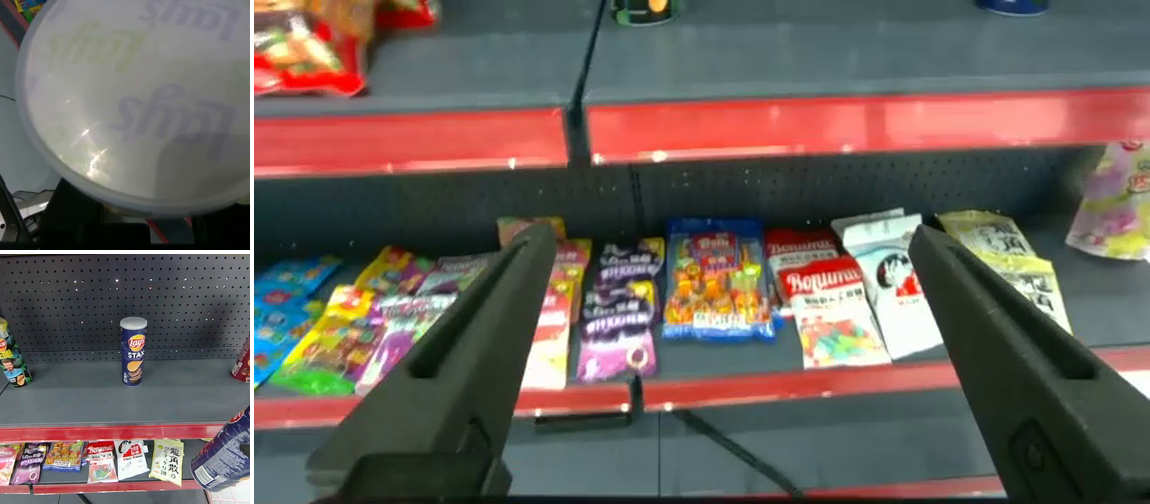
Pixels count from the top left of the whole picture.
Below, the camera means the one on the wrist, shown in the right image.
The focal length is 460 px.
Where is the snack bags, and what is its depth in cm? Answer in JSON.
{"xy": [709, 273], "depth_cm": 71.3}
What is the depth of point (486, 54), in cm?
39.6
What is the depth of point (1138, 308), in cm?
71.5
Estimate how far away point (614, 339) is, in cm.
65.2
